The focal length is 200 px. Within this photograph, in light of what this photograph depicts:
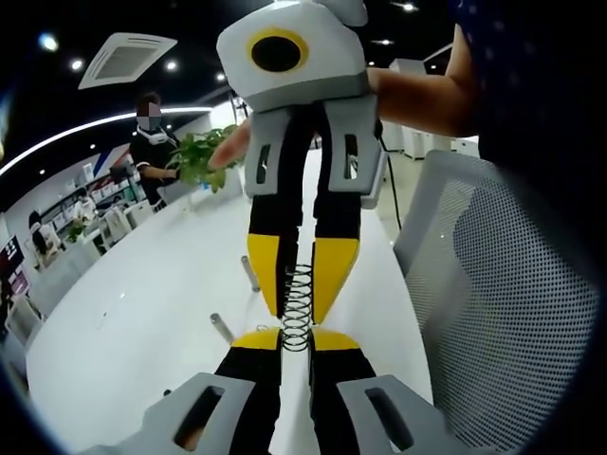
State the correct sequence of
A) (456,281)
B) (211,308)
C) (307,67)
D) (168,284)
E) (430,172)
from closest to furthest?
1. (307,67)
2. (456,281)
3. (430,172)
4. (211,308)
5. (168,284)

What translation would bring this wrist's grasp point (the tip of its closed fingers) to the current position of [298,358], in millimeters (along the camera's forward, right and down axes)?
(62, -6, 68)

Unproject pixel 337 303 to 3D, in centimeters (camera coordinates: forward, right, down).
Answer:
(23.4, 4.4, 8.5)

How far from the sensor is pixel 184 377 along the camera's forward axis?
0.161 metres

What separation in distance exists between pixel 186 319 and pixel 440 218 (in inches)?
15.30

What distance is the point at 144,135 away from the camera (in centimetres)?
88.8

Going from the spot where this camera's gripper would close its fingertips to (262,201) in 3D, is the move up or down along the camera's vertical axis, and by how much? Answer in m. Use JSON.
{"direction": "up", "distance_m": 0.077}

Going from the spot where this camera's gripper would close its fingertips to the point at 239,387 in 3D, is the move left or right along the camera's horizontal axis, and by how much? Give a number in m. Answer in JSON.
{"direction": "left", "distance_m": 0.024}

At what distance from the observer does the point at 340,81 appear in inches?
3.23

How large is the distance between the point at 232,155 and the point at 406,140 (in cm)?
515.8

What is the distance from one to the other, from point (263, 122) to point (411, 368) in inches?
9.33

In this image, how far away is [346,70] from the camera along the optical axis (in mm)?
73

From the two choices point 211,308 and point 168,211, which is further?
point 168,211

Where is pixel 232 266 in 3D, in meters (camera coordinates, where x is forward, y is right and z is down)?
(0.351, -0.124, 0.059)

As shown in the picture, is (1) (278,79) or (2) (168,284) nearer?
(1) (278,79)

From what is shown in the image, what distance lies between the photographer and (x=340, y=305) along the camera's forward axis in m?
0.230

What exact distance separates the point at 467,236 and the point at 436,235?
5.6cm

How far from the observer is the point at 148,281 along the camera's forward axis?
361 mm

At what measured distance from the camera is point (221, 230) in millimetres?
513

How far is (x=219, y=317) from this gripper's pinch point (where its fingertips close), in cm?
10.5

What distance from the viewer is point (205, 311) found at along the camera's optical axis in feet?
0.850

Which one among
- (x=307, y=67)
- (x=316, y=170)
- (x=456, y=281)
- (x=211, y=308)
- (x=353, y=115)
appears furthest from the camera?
(x=316, y=170)

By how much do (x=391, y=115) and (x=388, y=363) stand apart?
0.867 ft

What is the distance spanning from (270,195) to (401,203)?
252.5 centimetres

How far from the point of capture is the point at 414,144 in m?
3.592

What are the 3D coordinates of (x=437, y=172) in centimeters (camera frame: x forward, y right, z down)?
(21.9, 18.6, -8.4)

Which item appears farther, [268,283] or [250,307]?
[250,307]
